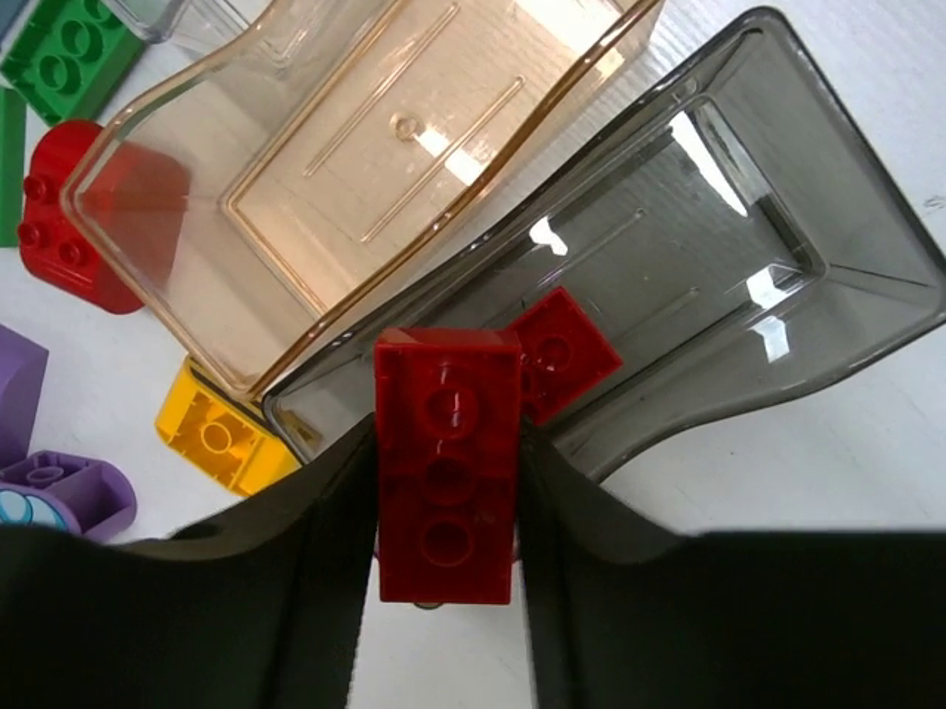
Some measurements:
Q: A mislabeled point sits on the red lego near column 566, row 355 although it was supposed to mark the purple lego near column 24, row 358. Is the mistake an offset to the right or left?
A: right
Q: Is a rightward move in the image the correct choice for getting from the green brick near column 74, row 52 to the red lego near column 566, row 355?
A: yes
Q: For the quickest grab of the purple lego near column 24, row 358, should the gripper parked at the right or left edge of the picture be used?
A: left
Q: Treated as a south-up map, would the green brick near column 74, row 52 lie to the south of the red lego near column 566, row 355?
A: yes
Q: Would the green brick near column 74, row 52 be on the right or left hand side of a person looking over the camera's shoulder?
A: left
